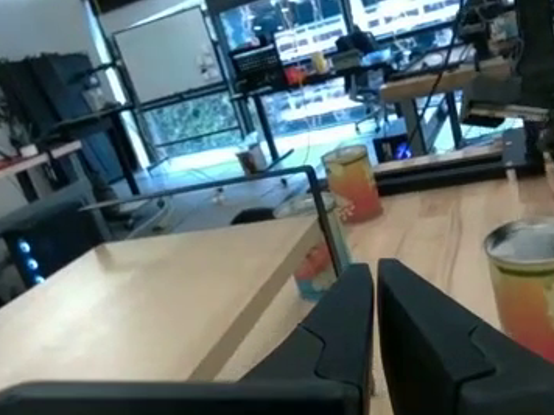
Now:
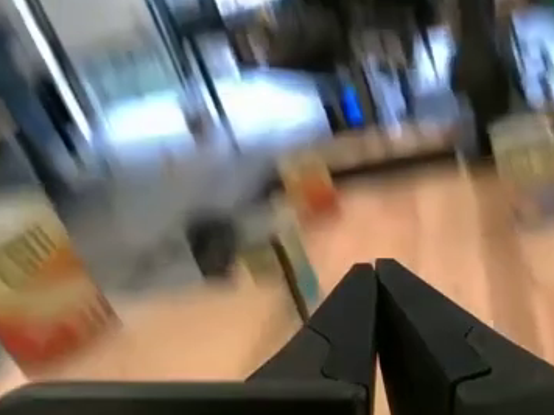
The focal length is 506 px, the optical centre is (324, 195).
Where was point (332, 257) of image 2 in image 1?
[369, 247]
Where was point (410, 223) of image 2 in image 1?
[451, 221]
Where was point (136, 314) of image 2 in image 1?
[165, 241]
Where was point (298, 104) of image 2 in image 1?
hidden
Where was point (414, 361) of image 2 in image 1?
on the gripper
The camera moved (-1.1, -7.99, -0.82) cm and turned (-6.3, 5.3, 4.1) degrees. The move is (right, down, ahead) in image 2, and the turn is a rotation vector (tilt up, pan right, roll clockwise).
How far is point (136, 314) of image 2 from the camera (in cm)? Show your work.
In image 1: (165, 241)
Lens distortion: small
With the camera's turn undone = (165, 241) rotated by (6.3, -5.3, -4.1) degrees = (115, 199)
Shift in y = 199 - 314 = -115 px
Pixels from centre = 199 - 195 = 4 px
Depth = (focal length * move down - pixels from centre * move ahead) / shift = (506 * (-7.99) - 4 * (-0.82)) / (-115) = (-4042.94 - (-3.28)) / (-115) = -4039.66 / (-115) = 35.1 cm
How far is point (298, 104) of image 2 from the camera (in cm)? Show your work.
In image 1: hidden, so can't triangulate
Estimated depth: about 393.2 cm
